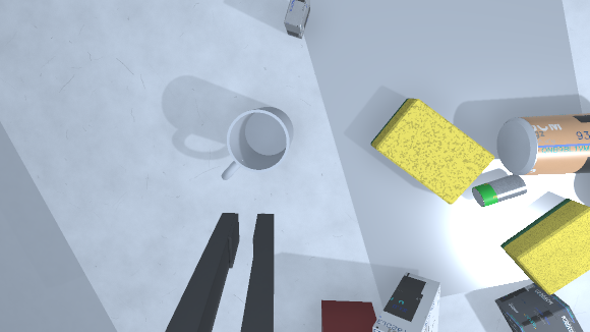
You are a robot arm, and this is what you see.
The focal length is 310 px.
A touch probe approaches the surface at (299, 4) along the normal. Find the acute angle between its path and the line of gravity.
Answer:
about 1 deg
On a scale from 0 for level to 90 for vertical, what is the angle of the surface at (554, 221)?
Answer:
about 90 deg
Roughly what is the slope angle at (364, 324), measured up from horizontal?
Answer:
about 90 deg
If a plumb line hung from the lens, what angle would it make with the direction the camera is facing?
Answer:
about 13 deg
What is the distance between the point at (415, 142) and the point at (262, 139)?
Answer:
about 0.19 meters
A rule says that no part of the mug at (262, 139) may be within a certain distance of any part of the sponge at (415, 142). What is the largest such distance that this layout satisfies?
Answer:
about 0.10 meters
